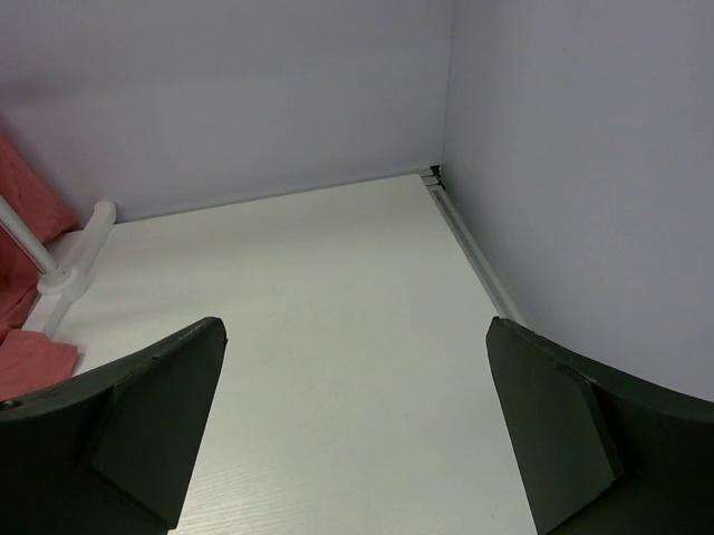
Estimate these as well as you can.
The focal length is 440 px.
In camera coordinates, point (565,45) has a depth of 409mm.
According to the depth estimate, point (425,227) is 682mm from the camera.
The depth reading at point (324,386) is 493mm.
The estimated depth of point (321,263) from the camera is 638mm.
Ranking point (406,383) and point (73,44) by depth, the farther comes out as point (73,44).
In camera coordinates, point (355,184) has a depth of 779mm.
